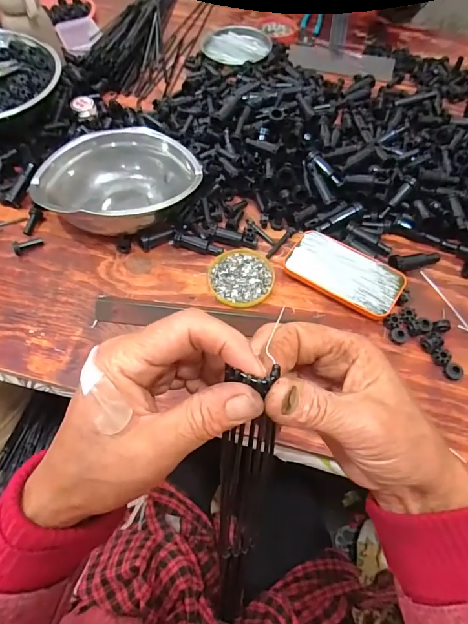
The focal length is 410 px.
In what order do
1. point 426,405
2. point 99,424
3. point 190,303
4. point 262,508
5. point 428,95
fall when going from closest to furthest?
point 99,424
point 426,405
point 190,303
point 262,508
point 428,95

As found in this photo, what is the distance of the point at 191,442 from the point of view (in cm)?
19.5

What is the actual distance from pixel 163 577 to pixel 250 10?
1091mm

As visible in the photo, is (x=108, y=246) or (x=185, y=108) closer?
(x=108, y=246)

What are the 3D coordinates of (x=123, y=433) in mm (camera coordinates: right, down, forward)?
(-52, 57, 193)

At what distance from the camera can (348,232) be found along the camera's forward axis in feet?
1.809

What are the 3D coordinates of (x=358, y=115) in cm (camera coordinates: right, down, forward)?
(21.1, -33.4, 69.5)

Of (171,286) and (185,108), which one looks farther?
(185,108)

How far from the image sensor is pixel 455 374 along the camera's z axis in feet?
1.511

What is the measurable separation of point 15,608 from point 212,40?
0.941 meters

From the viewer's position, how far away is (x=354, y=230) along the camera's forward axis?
0.552 meters

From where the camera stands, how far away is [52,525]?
20.3 centimetres

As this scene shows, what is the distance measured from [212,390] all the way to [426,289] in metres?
0.425

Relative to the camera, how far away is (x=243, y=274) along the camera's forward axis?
53.5 cm

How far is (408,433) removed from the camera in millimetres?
210

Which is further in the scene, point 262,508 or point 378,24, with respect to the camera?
point 378,24

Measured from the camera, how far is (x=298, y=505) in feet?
1.977

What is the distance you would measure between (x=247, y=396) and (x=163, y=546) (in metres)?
0.400

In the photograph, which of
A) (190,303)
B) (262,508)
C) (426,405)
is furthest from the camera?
(262,508)

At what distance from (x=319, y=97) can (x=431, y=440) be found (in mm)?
659

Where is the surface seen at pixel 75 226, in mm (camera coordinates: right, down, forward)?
(-219, -119, 567)

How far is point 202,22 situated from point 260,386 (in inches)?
38.18

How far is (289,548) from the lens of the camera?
1.921 ft
